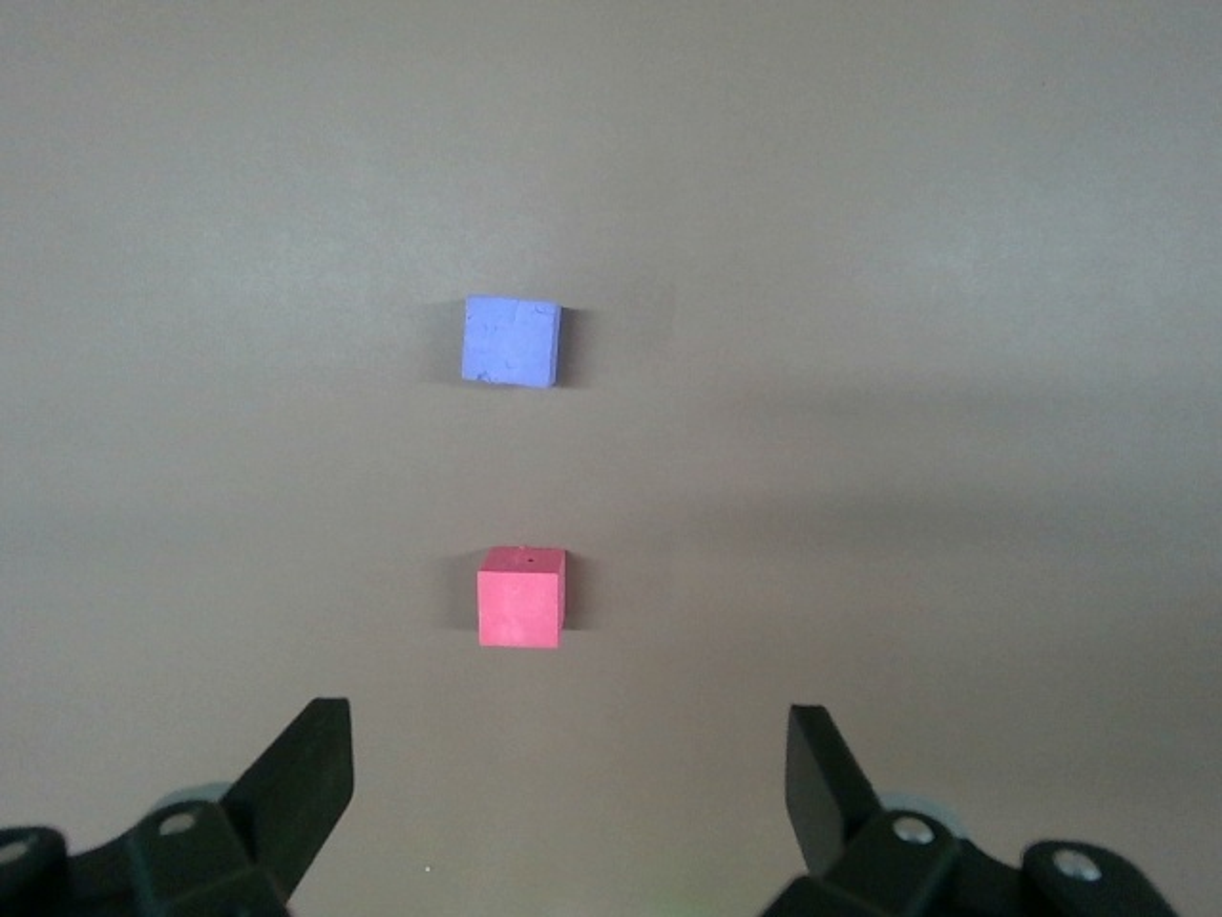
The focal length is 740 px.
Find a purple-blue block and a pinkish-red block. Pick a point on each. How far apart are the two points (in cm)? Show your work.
Purple-blue block: pixel (510, 342), depth ≈ 51.4 cm
Pinkish-red block: pixel (520, 587), depth ≈ 54.6 cm
Offset in the image plane ≈ 17.5 cm
Depth offset = 54.6 - 51.4 = 3.2 cm
Straight-line distance = √(offset in the image plane² + depth offset²) = √(17.5² + 3.2²) = 17.8 cm
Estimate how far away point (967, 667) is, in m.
0.621
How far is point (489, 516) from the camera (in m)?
0.599
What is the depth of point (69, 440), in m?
0.588
